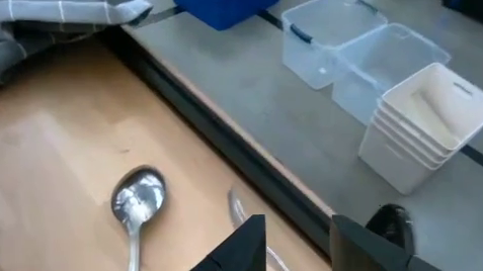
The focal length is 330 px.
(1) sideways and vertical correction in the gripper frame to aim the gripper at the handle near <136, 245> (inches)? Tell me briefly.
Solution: Shift 4.1 in to the left and 2.8 in down.
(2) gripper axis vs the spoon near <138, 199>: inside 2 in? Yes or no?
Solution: No
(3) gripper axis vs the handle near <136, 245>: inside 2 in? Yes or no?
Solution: No
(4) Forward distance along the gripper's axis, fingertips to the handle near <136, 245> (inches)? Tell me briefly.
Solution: 4.1 in.
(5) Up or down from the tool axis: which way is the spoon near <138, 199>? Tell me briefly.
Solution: Shift down.
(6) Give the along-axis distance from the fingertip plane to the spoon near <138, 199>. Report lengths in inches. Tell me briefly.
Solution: 5.2 in more.
